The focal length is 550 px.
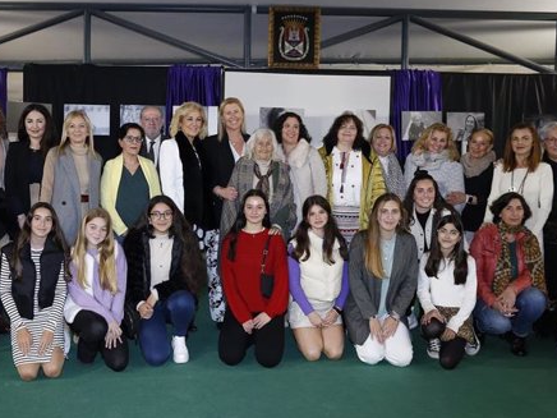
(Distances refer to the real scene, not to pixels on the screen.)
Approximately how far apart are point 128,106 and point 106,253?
3.01 metres

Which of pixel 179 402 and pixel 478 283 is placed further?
pixel 478 283

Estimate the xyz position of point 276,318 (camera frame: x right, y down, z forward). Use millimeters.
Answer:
(-18, 690, 3521)

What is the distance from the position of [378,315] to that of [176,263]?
4.40 ft

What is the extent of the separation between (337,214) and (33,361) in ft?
7.52

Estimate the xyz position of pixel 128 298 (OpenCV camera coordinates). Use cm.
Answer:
(-97, 57, 350)

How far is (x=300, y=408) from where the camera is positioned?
2799 millimetres

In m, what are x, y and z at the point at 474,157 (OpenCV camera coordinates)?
(1.57, -0.42, 4.67)

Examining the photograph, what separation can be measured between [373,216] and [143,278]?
1547 millimetres

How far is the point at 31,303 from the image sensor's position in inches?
122

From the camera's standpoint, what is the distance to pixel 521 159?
4287 millimetres

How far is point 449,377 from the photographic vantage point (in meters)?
3.36

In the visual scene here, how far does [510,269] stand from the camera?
4.00 meters

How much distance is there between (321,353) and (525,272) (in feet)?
4.99

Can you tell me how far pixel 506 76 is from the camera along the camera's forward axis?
633cm

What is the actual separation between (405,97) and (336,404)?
13.6 feet

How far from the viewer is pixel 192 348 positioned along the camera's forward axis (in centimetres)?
372

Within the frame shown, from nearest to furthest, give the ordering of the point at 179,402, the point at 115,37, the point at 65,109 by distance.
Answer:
the point at 179,402
the point at 65,109
the point at 115,37

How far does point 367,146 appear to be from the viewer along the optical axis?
4.36 m

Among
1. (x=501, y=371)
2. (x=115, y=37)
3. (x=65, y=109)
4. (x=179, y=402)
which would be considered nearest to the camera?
(x=179, y=402)

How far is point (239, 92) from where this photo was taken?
19.3ft

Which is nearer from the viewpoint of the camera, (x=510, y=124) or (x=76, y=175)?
(x=76, y=175)

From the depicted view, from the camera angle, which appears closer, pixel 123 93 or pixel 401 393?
pixel 401 393
